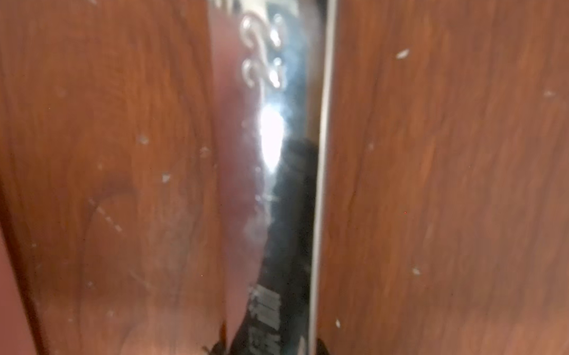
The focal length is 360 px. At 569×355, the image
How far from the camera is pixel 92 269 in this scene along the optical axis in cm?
8.5

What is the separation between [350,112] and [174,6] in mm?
39

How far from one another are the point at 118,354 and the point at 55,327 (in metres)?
0.02

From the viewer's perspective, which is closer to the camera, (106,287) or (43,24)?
(43,24)

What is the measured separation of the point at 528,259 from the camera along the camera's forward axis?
0.09 metres

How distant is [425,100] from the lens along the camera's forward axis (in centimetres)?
7.1

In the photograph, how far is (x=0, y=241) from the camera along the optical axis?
81 millimetres

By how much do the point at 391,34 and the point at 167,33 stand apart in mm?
42

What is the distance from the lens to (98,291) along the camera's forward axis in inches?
3.43

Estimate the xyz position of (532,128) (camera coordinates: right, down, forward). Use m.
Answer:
(0.051, -0.010, 0.074)

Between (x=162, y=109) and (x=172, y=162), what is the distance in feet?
0.04

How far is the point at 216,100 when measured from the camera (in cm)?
7.1

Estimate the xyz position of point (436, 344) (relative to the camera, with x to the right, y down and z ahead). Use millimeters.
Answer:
(39, 40, 93)

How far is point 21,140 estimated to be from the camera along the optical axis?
0.243 ft

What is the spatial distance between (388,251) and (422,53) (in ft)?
0.14

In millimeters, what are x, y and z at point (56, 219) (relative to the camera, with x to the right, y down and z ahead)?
(-52, 9, 81)

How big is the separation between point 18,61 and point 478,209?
10.0 centimetres

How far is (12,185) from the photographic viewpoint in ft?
0.26

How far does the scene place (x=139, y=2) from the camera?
65mm
